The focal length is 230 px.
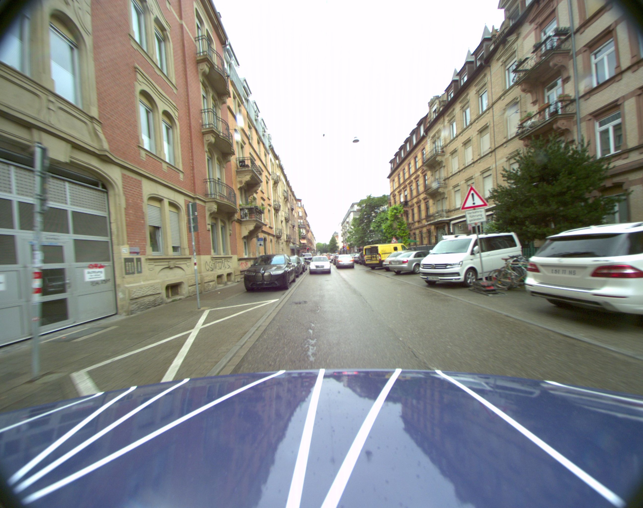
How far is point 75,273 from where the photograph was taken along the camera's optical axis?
17.8 feet

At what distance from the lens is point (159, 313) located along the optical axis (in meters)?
7.19

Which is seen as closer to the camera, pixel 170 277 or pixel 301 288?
pixel 170 277

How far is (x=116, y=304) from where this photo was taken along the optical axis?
6.32 meters

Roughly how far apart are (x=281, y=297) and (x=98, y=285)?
17.7 feet

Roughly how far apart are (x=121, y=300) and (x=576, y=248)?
35.1 feet

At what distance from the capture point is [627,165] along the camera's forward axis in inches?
407

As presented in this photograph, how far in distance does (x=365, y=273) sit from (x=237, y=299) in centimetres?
1094

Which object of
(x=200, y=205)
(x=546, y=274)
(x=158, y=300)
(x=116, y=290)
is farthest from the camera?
(x=200, y=205)

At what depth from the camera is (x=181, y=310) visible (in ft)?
24.1

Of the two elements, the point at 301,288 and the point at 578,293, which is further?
the point at 301,288

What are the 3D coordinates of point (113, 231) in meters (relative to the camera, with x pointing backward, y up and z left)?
(-6.30, 0.71, 5.83)

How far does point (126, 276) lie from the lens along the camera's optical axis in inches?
258

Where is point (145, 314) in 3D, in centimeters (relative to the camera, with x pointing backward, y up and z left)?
(-705, -180, 552)

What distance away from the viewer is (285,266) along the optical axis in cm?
1107

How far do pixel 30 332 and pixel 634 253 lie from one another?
35.8ft

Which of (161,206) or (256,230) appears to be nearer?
(161,206)

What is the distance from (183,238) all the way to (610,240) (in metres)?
12.1

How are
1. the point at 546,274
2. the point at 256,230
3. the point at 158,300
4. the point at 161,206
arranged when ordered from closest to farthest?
the point at 546,274 → the point at 158,300 → the point at 161,206 → the point at 256,230

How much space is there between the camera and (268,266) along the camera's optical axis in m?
12.4

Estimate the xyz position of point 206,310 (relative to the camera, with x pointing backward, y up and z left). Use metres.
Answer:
(-7.26, -1.75, 3.76)

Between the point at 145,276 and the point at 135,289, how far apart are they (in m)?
0.60

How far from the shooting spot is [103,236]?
20.4 feet
